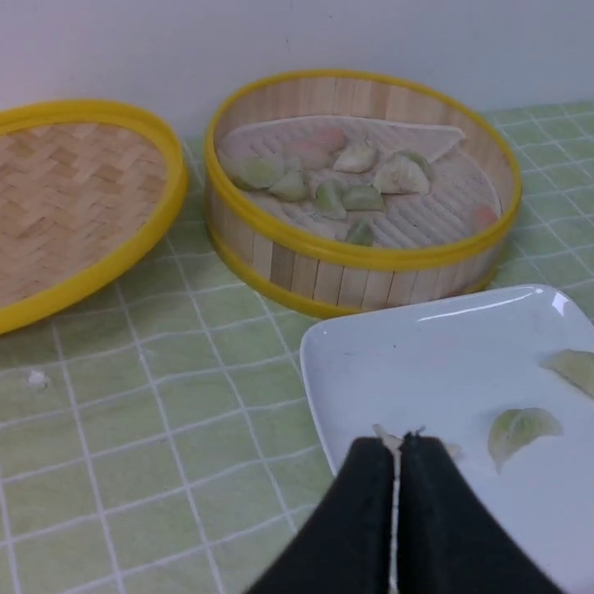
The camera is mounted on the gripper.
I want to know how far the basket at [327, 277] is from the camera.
52.5 centimeters.
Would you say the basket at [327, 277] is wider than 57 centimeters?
no
